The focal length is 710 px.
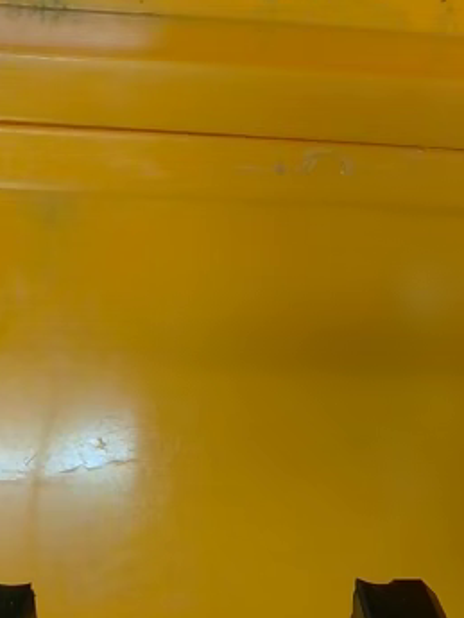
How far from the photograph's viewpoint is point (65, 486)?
27.4cm

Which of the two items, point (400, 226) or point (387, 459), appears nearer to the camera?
point (400, 226)

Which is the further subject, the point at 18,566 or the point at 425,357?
the point at 18,566

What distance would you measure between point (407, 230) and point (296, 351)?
0.057 meters

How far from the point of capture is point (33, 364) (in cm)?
24.9

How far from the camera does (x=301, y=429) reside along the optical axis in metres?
0.268

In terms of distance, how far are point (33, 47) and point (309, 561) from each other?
23.3 centimetres

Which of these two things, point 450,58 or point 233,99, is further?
point 450,58

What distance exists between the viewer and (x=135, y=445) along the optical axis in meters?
0.267

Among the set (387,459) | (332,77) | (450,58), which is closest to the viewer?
(332,77)

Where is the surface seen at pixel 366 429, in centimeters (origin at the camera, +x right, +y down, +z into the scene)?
(5.0, 4.5, 27.0)

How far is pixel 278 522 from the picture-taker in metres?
0.288

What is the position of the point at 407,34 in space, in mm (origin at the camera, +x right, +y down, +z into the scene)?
(52, -81, 206)

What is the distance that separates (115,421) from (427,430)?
0.385 ft

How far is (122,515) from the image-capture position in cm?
28.2

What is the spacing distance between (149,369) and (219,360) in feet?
0.083

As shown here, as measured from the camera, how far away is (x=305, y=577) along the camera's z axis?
0.302m

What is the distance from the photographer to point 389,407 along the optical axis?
0.873ft

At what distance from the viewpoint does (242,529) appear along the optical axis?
28.8 cm

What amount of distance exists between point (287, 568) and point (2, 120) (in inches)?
8.80

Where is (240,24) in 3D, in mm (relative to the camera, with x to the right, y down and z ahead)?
(3, -83, 202)

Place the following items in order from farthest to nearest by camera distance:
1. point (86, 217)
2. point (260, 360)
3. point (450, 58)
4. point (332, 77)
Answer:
point (260, 360) > point (86, 217) > point (450, 58) > point (332, 77)
